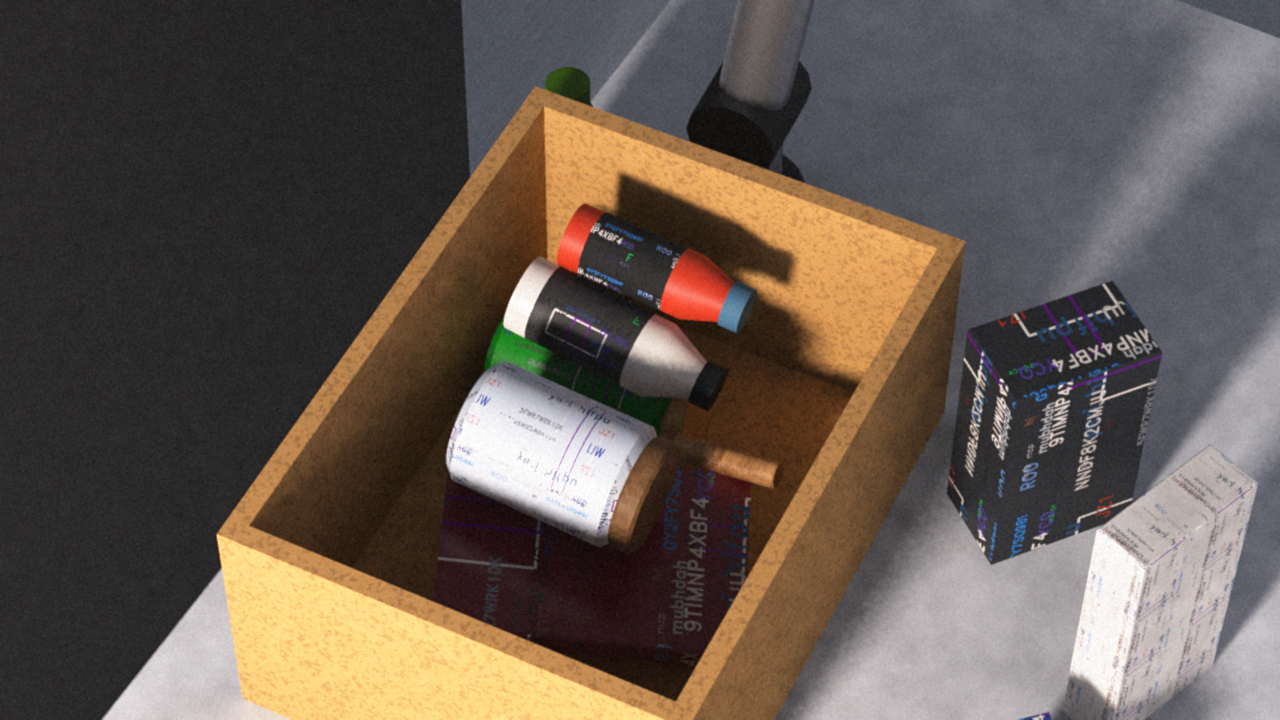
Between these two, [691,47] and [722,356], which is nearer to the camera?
[722,356]

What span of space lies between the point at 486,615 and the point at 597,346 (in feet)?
0.619

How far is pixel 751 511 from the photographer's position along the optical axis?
2.109 metres

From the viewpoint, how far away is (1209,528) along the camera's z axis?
74.21 inches

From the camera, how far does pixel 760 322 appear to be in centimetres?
216.4

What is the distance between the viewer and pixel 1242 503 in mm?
1897

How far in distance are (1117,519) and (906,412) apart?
214 millimetres

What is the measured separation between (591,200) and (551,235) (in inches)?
2.29

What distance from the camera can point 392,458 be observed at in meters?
2.076

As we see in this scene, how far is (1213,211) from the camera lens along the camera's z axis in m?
2.280

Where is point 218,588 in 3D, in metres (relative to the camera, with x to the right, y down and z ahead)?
(-0.266, 0.144, 2.071)

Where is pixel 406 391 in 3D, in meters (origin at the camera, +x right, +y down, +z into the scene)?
(-0.146, 0.020, 2.056)

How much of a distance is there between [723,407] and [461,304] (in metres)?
0.195

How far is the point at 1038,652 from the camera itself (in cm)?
204.4

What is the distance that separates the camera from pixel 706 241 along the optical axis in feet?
6.984

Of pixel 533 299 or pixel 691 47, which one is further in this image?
pixel 691 47

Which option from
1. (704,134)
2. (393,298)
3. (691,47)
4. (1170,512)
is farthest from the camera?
(691,47)
